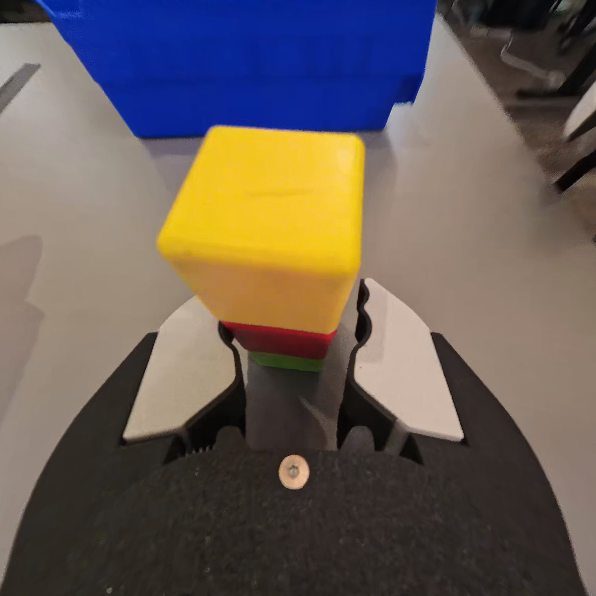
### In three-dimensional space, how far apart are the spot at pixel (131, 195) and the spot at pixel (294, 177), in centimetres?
Around 23.7cm.

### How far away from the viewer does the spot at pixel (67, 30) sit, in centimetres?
Maybe 18.2cm.

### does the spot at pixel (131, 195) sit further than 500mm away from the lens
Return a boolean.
false

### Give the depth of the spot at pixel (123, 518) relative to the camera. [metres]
Maybe 0.043m.

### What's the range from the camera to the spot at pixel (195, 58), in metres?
0.201m, roughly.

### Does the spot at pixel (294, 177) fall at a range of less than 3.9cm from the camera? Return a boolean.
false

